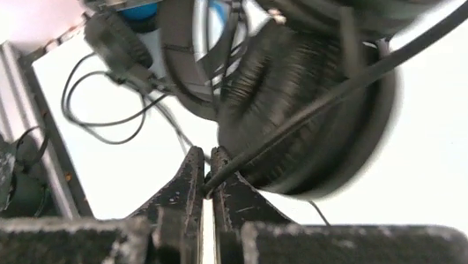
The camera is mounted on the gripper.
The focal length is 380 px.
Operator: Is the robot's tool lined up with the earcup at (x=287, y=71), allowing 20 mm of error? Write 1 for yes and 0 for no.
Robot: 0
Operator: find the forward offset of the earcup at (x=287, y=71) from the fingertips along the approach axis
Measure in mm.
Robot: 12 mm
